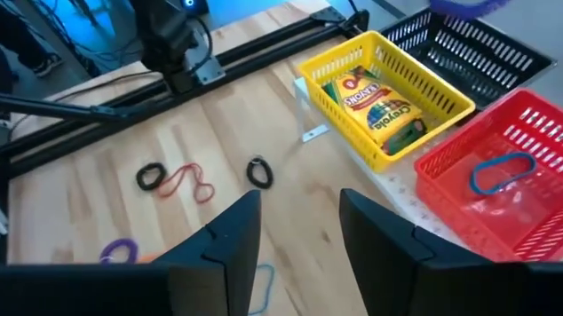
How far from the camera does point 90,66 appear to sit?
1.56m

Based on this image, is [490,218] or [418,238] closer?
[418,238]

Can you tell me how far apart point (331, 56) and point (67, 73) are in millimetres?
2259

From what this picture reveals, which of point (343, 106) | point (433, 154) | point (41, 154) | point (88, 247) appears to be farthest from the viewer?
point (41, 154)

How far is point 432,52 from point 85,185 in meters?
0.59

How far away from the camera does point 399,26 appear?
36.1cm

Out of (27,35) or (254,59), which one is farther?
(27,35)

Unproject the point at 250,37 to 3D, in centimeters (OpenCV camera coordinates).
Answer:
(-7.1, -27.9, 66.7)

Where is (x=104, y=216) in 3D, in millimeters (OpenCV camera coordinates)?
(-288, 95, 466)

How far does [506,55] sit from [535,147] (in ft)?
0.37

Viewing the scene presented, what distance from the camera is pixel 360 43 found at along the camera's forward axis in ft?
1.14

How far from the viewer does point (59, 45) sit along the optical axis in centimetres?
133.6

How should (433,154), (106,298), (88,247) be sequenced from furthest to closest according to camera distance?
(88,247)
(433,154)
(106,298)

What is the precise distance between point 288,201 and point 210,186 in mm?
130

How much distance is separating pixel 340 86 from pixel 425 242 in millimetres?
299

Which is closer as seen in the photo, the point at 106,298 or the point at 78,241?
the point at 106,298

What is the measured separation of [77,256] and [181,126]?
26.9 centimetres

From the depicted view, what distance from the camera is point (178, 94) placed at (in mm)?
568

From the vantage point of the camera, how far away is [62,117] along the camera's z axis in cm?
48.0

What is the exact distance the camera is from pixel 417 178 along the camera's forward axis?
0.850ft

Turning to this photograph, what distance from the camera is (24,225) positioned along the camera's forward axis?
1.544ft

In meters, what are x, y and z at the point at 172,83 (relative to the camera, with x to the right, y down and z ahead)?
(-0.205, -0.140, 0.542)

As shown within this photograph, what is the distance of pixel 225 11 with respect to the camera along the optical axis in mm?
2193
